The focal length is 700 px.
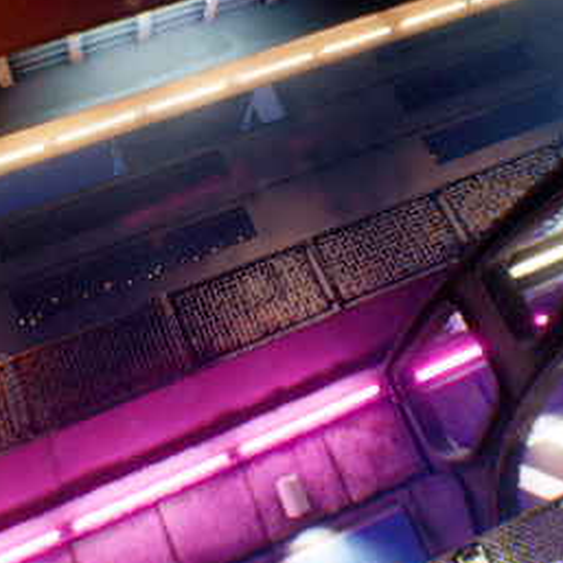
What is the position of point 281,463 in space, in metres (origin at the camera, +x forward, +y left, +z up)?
(10.37, 0.08, -2.31)

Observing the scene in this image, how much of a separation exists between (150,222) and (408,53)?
16411 millimetres

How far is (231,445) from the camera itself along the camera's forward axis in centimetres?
1012

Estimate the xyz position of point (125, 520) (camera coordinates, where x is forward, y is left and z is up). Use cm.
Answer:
(985, 209, -297)

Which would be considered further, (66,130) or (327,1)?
(327,1)

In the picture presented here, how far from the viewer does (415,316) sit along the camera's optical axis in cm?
837

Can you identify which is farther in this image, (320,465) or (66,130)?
(66,130)

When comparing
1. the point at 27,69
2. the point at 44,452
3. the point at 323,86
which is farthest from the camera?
the point at 323,86

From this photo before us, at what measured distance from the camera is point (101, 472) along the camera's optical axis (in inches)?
391

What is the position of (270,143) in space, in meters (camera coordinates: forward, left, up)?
(33.77, 0.58, 6.86)

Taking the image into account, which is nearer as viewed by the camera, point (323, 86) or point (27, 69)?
point (27, 69)

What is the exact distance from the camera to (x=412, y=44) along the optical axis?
37358 millimetres

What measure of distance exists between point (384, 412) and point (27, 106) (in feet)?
34.4

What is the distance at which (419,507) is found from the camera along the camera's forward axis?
420 inches

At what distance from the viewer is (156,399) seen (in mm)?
10254

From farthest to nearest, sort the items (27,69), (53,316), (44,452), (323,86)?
1. (323,86)
2. (53,316)
3. (27,69)
4. (44,452)

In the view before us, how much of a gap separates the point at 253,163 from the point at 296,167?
6.98 feet

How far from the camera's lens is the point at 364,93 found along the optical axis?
35.3 meters

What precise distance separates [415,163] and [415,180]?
3.04 feet

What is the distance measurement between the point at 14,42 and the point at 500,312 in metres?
9.73

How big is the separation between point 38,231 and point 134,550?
2464 cm

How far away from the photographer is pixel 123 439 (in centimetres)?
1008

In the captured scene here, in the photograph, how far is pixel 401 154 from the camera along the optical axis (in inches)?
1376
